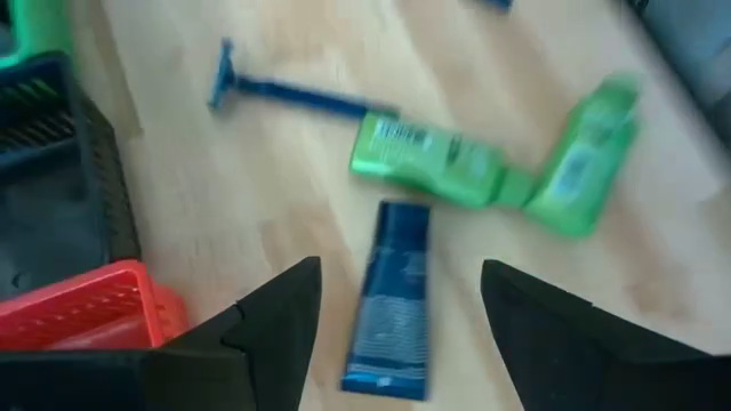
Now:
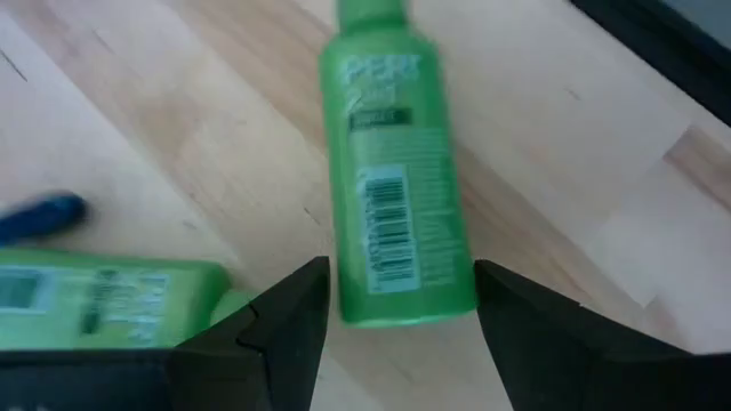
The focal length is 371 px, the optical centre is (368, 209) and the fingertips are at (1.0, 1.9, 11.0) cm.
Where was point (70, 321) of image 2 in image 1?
[443, 153]
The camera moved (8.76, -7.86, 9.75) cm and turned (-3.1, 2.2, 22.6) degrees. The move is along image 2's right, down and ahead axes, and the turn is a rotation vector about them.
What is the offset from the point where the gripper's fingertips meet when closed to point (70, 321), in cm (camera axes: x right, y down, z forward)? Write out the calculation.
In image 1: (443, 153)
Lens distortion: small
With the camera's turn undone = (443, 153) rotated by (3.1, -2.2, -22.6) degrees = (398, 111)
Shift in x = 398 - 70 = 328 px
Pixels from centre = 398 - 368 = 30 px
Depth = (focal length * move right - pixels from centre * move ahead) / shift = (371 * 8.76 - 30 * 9.75) / 328 = (3249.96 - 292.5) / 328 = 2957.46 / 328 = 9.0 cm
Right of the camera ~ -7.4 cm
Down from the camera ~ 2.8 cm
Offset = (right, down, depth) - fingertips = (-7.4, 2.8, 9.0) - (1.0, 1.9, 11.0) = (-8.4, 0.9, -2.0) cm
Would closing now pinch that exact spot? no
